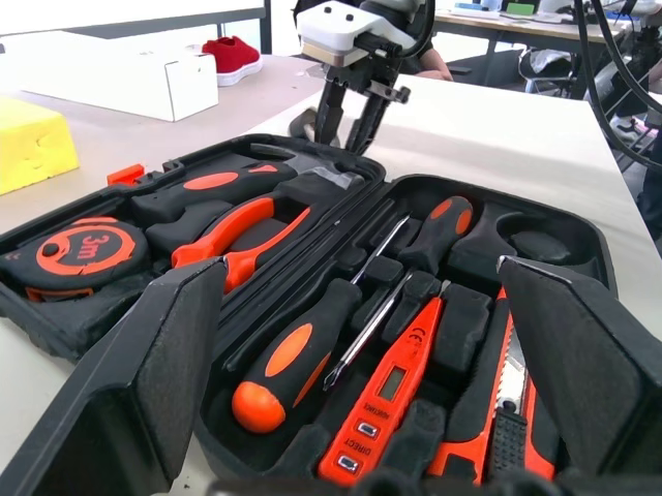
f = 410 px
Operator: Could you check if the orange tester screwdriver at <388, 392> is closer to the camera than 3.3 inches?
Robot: no
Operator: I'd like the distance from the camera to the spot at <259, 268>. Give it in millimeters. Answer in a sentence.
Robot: The distance between the lens and the spot at <259, 268> is 211 millimeters.
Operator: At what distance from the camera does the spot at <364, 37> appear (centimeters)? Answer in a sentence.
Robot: Seen from the camera, the spot at <364, 37> lies at a depth of 26.3 centimeters.
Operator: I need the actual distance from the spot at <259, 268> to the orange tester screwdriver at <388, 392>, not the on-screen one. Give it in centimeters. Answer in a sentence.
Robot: Going straight from the spot at <259, 268> to the orange tester screwdriver at <388, 392> covers 9.1 centimeters.
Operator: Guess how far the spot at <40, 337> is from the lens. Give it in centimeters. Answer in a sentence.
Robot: In camera coordinates, the spot at <40, 337> has a depth of 16.8 centimeters.
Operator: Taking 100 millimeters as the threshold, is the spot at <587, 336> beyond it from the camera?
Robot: no
